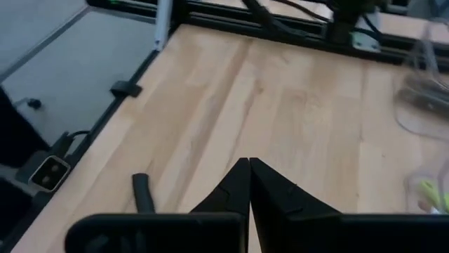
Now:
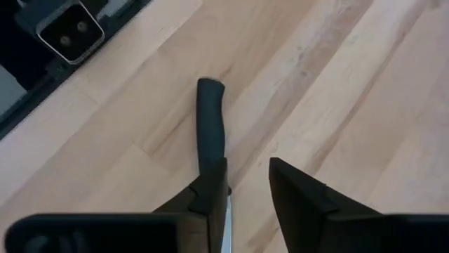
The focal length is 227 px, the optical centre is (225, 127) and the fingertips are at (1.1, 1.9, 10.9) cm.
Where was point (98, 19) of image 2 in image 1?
[64, 158]
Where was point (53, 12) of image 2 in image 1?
[38, 166]
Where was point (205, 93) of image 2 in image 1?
[136, 184]
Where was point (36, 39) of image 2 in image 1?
[28, 184]
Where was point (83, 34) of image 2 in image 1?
[55, 172]
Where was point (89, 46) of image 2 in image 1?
[60, 177]
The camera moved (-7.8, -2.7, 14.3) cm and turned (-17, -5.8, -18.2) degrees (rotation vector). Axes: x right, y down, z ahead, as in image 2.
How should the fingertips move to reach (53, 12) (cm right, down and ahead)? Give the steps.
In image 1: (38, 166)
Lens distortion: small
With the camera's turn undone = (38, 166) rotated by (17, 5.8, 18.2) degrees = (76, 44)
Parallax in y = 44 - 12 = 32 px
Pixels from centre = 44 - 127 = -83 px
Depth = (focal length * move down - pixels from centre * move ahead) / parallax = (227 * (-2.7) - (-83) * 14.3) / 32 = (-612.9 - (-1186.9)) / 32 = 574 / 32 = 17.9 cm
Right of the camera ~ -13.7 cm
Down from the camera ~ -9.2 cm
From the fingertips = (right, down, depth) - fingertips = (-13.7, -9.2, 17.9) - (1.1, 1.9, 10.9) = (-14.8, -11.1, 7.0) cm
If I closed now, would that point be between the fingertips? no
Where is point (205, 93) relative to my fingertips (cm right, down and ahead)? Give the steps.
In image 1: (136, 184)
Lens distortion: small
With the camera's turn undone = (136, 184) rotated by (17, 5.8, 18.2) degrees = (160, 90)
Parallax in x = 160 - 205 = -45 px
Pixels from centre = 160 - 225 = -65 px
Depth = (focal length * move right - pixels from centre * move ahead) / parallax = (227 * (-7.8) - (-65) * 14.3) / (-45) = (-1770.6 - (-929.5)) / (-45) = -841.1 / (-45) = 18.7 cm
Right of the camera = (x - centre x) * depth / focal length = (205 - 225) * 18.7 / 227 = -1.6 cm
Down from the camera = (y - centre y) * depth / focal length = (93 - 127) * 18.7 / 227 = -2.8 cm
From the fingertips = (right, down, depth) - fingertips = (-1.6, -2.8, 18.7) - (1.1, 1.9, 10.9) = (-2.7, -4.7, 7.8) cm
If I closed now, would that point be between the fingertips? no
